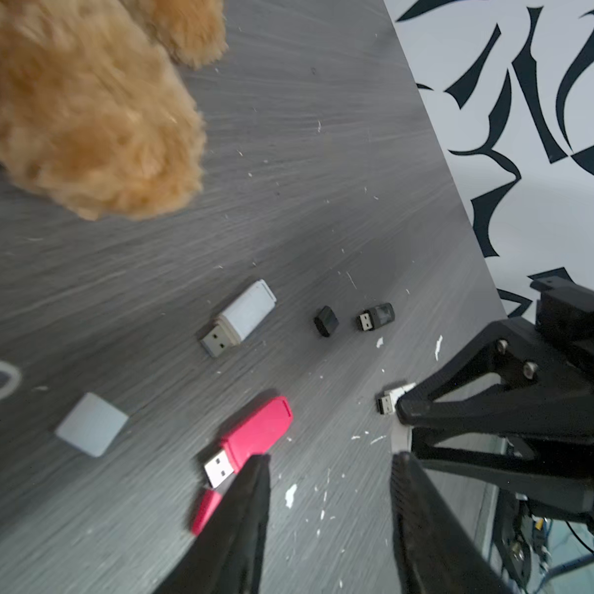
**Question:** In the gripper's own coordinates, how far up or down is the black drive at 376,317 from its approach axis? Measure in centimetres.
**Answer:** Down: 6.3 centimetres

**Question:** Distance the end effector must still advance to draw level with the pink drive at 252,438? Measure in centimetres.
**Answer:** 5.8 centimetres

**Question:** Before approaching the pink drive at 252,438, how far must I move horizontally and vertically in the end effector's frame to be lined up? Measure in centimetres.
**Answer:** Left: 3.7 centimetres; down: 5.5 centimetres

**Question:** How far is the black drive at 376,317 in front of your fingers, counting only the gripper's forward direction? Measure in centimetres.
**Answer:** 18.1 centimetres

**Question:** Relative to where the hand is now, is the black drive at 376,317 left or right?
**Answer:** Right

